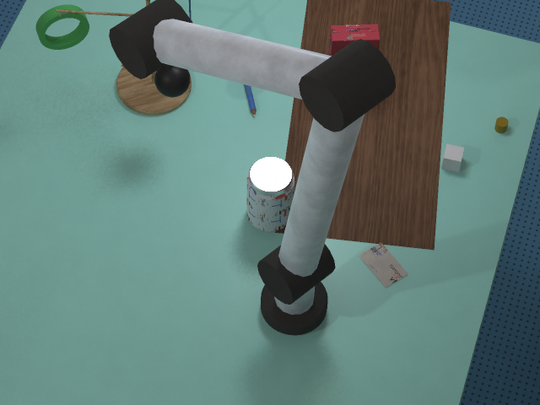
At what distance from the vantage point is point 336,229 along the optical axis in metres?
2.934

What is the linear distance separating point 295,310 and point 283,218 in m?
0.207

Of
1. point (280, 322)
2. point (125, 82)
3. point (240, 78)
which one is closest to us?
point (240, 78)

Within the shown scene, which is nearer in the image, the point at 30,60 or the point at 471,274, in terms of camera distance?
the point at 471,274

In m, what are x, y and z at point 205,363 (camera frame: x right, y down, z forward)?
(-0.117, 0.293, 2.768)

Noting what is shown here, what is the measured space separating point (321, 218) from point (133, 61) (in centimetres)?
39.6

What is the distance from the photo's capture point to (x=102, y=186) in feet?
9.777

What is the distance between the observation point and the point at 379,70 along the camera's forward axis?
2154 millimetres

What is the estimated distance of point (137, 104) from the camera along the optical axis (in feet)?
10.091

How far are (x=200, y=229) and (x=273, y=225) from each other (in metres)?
0.143

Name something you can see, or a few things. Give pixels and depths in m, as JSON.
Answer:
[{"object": "jar", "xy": [269, 193], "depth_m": 2.819}, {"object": "ball", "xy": [172, 80], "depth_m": 2.860}]

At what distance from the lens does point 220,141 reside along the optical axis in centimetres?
304.5

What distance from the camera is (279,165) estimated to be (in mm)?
2850

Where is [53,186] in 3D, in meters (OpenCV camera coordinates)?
(-0.424, -0.032, 2.978)

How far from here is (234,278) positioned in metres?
2.869

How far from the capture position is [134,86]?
122.08 inches

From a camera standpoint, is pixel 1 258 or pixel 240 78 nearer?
pixel 240 78

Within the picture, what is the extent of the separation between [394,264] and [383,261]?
0.072 ft
